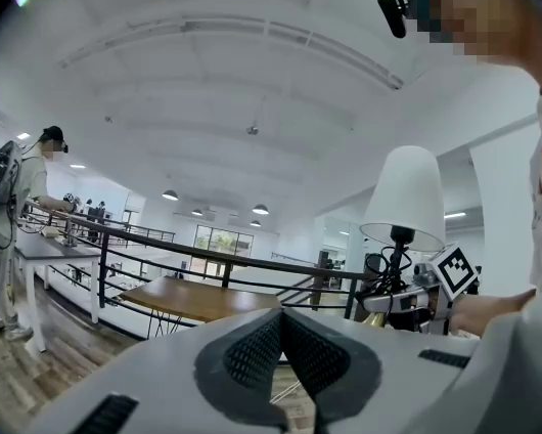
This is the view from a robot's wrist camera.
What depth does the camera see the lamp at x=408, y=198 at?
Close to 188mm.
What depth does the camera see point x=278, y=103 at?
Close to 2457mm.
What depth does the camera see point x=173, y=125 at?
Close to 3249mm.
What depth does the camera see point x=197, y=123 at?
Close to 3187mm.
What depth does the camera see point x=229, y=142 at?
Close to 3779mm.
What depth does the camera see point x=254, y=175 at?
Close to 5261mm.
